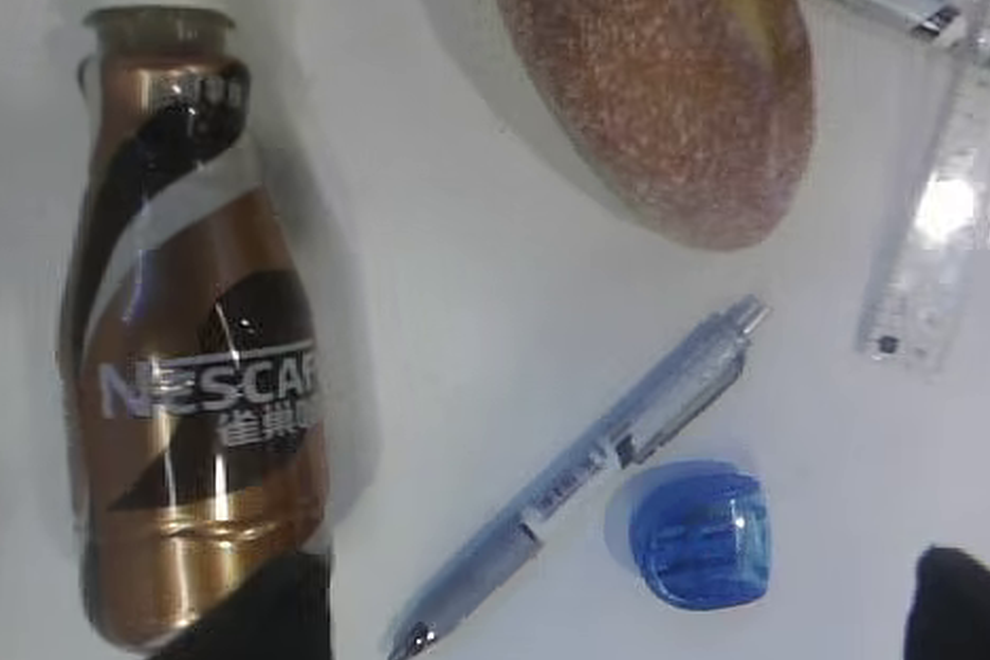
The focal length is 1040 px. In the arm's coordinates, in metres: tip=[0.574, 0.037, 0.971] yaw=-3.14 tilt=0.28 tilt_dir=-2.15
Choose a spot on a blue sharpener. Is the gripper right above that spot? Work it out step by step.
Blue sharpener: at (697, 534)
Where the gripper would land: (513, 379)
Offset right in the picture ≈ 0.051 m
Offset up in the picture ≈ -0.042 m
Picture right, in the arm's axes = (cos(yaw), sin(yaw)) = (cos(-3.14), sin(-3.14)) = (-1.000, -0.002)
Picture up, in the arm's axes = (-sin(yaw), cos(yaw)) = (0.002, -1.000)
Move = offset right × picture right + offset up × picture up = 0.051 × (-1.000, -0.002) + (-0.042) × (0.002, -1.000) = (-0.051, 0.042) m
New position = tip + move = (0.574, 0.037) + (-0.051, 0.042) = (0.523, 0.079) m
Distance to move = √((-0.051)² + 0.042²) = 0.066 m
Lined up (within 0.02 m)? 0.066 ≥ 0.02, so no
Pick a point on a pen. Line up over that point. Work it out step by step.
Pen: at (580, 479)
Where the gripper would land: (513, 379)
Offset right in the picture ≈ 0.019 m
Offset up in the picture ≈ -0.026 m
Picture right, in the arm's axes = (cos(yaw), sin(yaw)) = (cos(-3.14), sin(-3.14)) = (-1.000, -0.002)
Picture up, in the arm's axes = (-sin(yaw), cos(yaw)) = (0.002, -1.000)
Move = offset right × picture right + offset up × picture up = 0.019 × (-1.000, -0.002) + (-0.026) × (0.002, -1.000) = (-0.019, 0.026) m
New position = tip + move = (0.574, 0.037) + (-0.019, 0.026) = (0.555, 0.063) m
Distance to move = √((-0.019)² + 0.026²) = 0.032 m
Lined up already (within 0.02 m)? 0.032 ≥ 0.02, so no
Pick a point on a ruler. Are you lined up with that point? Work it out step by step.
Ruler: at (982, 132)
Where the gripper would land: (513, 379)
Offset right in the picture ≈ 0.135 m
Offset up in the picture ≈ 0.072 m
Picture right, in the arm's axes = (cos(yaw), sin(yaw)) = (cos(-3.14), sin(-3.14)) = (-1.000, -0.002)
Picture up, in the arm's axes = (-sin(yaw), cos(yaw)) = (0.002, -1.000)
Move = offset right × picture right + offset up × picture up = 0.135 × (-1.000, -0.002) + 0.072 × (0.002, -1.000) = (-0.135, -0.072) m
New position = tip + move = (0.574, 0.037) + (-0.135, -0.072) = (0.439, -0.035) m
Distance to move = √((-0.135)² + (-0.072)²) = 0.153 m
Lined up (within 0.02 m)? 0.153 ≥ 0.02, so no
